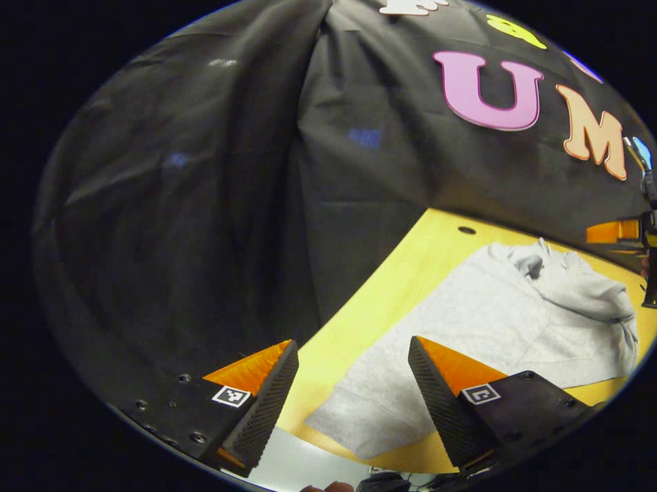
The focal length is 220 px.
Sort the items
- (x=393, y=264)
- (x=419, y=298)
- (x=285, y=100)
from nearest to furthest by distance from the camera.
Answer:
(x=419, y=298), (x=393, y=264), (x=285, y=100)

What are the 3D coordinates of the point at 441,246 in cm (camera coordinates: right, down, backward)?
(24.5, 0.0, -43.4)

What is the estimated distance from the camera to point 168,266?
297mm

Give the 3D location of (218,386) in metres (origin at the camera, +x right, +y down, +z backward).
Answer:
(-0.051, 0.069, -0.068)

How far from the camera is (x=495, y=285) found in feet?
0.893

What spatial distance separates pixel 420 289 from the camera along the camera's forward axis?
0.306 meters

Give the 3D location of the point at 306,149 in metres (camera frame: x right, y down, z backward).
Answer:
(-0.075, -0.335, -0.609)

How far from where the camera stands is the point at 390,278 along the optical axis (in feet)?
1.118

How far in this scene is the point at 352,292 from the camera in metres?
0.858

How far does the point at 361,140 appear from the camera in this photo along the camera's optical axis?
0.575m

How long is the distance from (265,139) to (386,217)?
1.470 feet

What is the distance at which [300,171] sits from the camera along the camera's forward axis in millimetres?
652

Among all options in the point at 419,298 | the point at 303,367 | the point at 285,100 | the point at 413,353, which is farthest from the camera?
the point at 285,100

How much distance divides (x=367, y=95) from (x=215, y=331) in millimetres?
812

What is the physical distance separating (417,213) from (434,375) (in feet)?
2.108

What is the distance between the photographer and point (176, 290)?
31.9 cm

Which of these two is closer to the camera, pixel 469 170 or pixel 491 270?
pixel 491 270

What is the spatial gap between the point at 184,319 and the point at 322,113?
2.260ft

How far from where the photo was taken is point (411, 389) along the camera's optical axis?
154 mm

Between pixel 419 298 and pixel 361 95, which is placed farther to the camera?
pixel 361 95

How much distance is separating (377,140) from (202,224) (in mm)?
528

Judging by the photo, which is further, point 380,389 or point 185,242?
point 185,242

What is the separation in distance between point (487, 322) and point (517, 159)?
1.787 ft
